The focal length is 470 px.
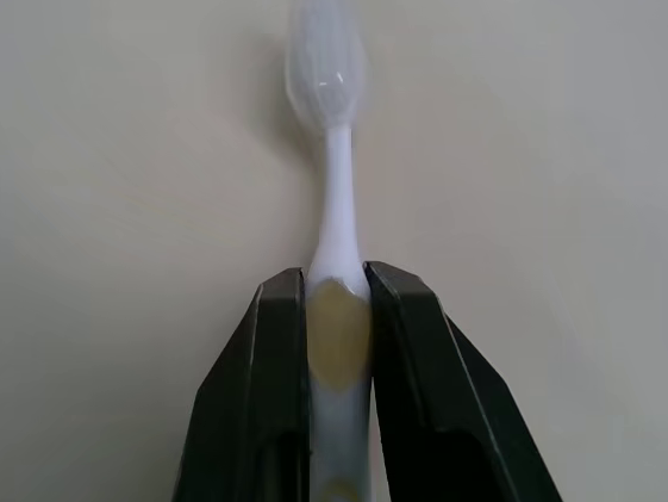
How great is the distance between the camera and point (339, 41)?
111 millimetres

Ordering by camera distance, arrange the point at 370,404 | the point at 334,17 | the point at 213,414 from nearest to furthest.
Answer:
the point at 213,414 < the point at 370,404 < the point at 334,17

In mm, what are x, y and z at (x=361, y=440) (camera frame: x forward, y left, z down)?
(78, -4, 31)

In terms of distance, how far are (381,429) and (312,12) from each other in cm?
9.8

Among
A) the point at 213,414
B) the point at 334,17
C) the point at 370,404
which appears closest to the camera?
the point at 213,414

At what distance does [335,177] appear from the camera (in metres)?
0.103

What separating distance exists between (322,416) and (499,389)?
0.028 m

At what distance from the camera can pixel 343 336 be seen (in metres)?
0.081

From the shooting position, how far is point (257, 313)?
2.73 inches

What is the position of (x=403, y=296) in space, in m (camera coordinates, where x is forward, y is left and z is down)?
(0.074, -0.011, 0.007)

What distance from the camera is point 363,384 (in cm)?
8.0

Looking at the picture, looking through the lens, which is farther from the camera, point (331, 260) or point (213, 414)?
point (331, 260)

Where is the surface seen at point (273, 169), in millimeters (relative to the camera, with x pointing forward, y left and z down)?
(119, 16, -21)

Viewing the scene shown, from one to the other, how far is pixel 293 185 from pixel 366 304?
0.046 meters

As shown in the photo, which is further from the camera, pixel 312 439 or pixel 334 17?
pixel 334 17

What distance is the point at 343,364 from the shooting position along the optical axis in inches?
3.11

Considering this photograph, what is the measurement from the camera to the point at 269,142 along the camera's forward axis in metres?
0.121

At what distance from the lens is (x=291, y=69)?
109mm

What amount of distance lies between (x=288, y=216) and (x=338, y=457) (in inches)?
2.32

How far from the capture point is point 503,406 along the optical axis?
2.46 inches
